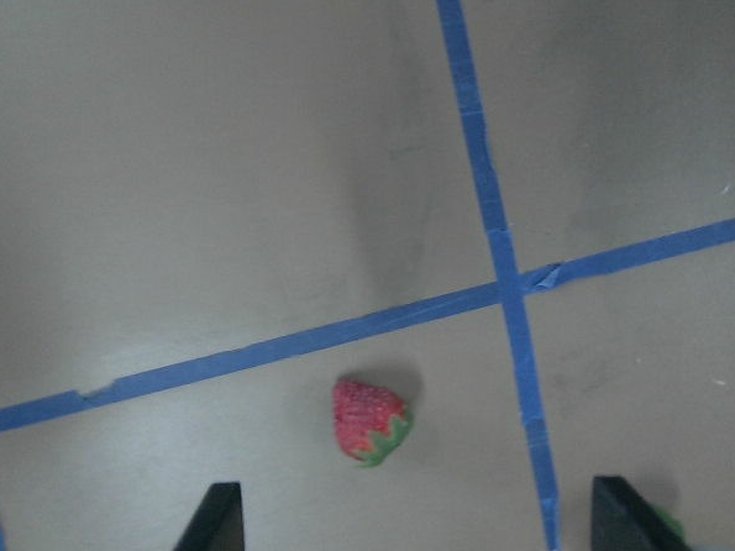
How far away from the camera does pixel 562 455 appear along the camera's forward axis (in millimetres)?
262

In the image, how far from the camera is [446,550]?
26.4cm

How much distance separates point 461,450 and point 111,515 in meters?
0.158

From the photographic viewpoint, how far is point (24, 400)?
24.1 cm

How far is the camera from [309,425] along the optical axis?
25.2 cm

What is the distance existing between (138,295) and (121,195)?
4.2 centimetres

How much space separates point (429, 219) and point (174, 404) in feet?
0.443

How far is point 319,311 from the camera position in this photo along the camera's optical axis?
0.807 feet

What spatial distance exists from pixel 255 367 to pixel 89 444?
0.078m

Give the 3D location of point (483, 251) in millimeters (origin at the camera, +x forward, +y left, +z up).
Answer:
(248, -50, 10)

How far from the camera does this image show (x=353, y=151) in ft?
0.783

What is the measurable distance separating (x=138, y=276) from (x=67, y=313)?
0.034 meters

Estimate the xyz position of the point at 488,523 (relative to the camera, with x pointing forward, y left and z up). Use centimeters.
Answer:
(26.4, -5.6, -11.5)

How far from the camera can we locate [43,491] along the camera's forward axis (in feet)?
0.808

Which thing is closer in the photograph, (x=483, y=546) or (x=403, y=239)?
(x=403, y=239)

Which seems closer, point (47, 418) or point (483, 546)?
point (47, 418)

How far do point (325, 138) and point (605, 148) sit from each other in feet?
0.393

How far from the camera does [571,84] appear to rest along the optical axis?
0.792 feet

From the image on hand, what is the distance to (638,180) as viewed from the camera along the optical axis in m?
0.248

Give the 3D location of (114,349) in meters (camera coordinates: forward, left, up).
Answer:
(0.241, 0.107, -0.031)

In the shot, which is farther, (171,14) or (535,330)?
(535,330)
